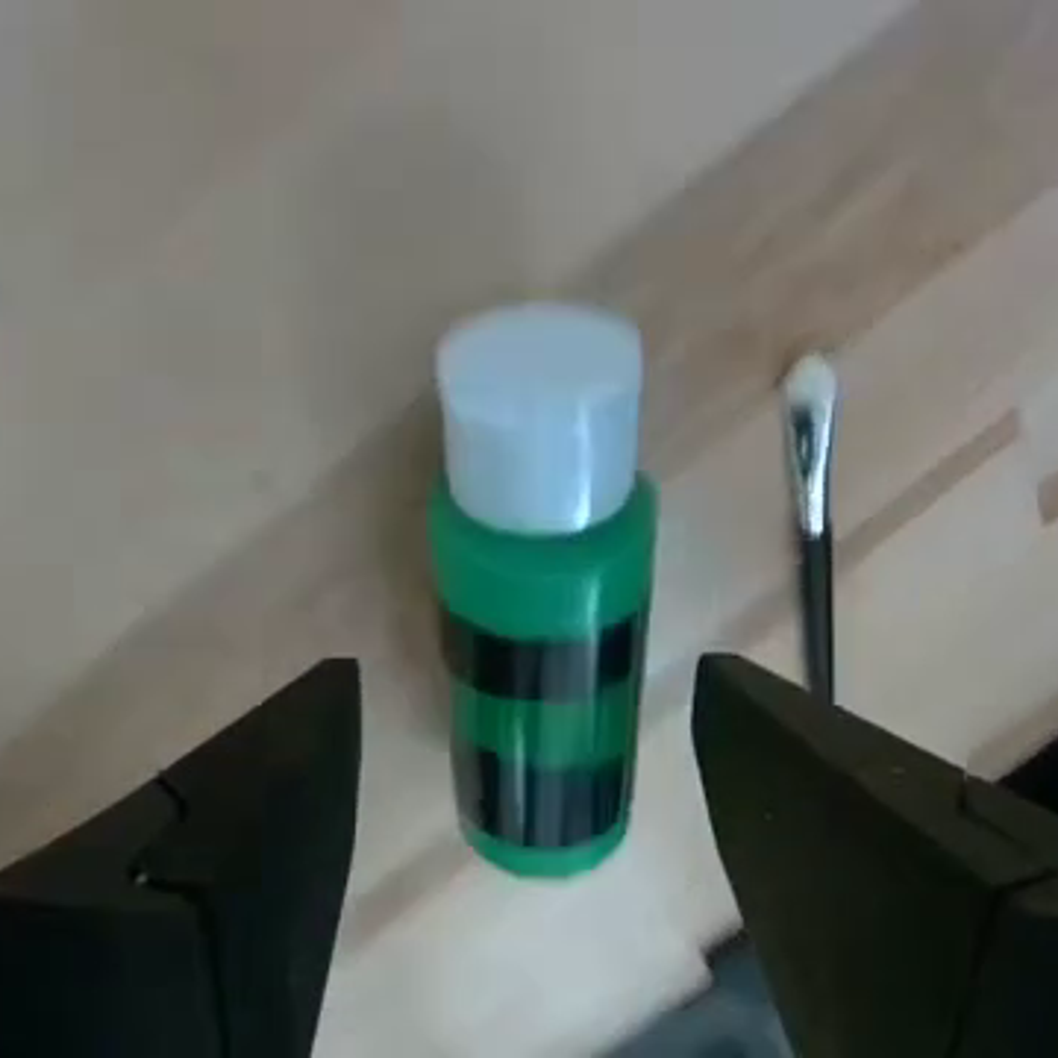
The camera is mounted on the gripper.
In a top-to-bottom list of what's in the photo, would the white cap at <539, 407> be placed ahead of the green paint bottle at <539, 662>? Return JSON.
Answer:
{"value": "yes"}
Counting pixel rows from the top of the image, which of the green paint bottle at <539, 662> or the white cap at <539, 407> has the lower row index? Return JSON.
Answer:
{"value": "the white cap"}
